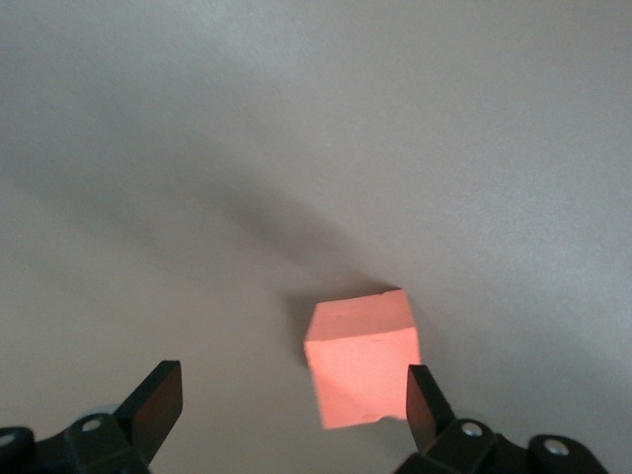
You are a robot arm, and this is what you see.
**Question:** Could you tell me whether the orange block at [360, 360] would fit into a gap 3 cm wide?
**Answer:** no

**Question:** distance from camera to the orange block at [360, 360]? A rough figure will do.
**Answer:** 22 cm

